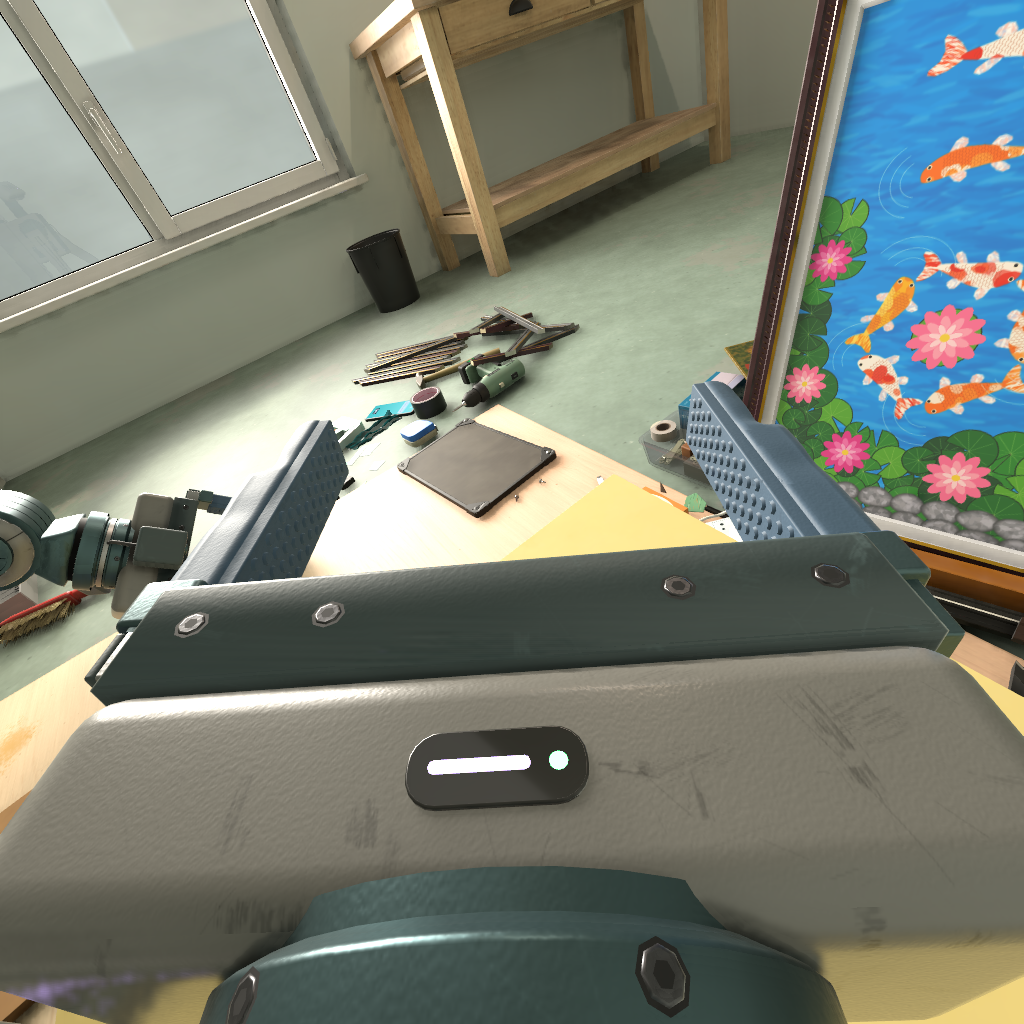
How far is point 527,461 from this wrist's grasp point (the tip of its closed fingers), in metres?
0.817

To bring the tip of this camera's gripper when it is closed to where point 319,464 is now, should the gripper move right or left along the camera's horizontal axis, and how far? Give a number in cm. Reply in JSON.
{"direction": "left", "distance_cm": 5.6}

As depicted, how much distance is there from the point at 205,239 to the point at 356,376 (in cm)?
93.5

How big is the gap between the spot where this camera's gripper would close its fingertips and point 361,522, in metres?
0.895

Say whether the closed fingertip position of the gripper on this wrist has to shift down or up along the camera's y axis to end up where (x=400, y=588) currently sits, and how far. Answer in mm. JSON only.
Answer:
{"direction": "down", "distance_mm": 38}

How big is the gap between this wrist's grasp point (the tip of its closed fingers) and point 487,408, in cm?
110.0

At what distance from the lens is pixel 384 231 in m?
2.193

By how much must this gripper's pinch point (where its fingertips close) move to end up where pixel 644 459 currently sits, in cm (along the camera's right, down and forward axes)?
(23.6, -6.7, 74.1)

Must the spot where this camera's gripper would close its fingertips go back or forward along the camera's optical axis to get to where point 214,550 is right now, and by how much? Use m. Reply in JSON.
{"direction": "back", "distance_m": 0.052}

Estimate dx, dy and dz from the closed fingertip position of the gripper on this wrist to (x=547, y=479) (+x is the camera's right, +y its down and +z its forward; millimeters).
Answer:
(65, -33, 767)

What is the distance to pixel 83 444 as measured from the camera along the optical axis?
6.785ft

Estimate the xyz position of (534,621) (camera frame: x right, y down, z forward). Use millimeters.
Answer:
(3, 15, 69)

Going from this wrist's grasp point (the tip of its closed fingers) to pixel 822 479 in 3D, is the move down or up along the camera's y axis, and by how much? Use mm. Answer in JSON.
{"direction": "down", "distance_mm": 19}

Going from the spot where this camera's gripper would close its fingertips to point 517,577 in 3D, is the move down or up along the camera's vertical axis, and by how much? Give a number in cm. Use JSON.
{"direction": "down", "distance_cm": 3.6}

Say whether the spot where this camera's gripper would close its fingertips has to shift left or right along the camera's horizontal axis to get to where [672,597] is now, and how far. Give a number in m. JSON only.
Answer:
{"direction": "right", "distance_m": 0.022}

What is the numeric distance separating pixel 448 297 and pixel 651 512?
75.83 inches

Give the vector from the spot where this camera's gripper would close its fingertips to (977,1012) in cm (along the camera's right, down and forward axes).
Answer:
(17.7, 21.7, 3.1)

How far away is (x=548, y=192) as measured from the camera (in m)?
2.105

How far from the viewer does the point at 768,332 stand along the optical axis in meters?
0.645

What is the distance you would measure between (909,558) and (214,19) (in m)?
4.503
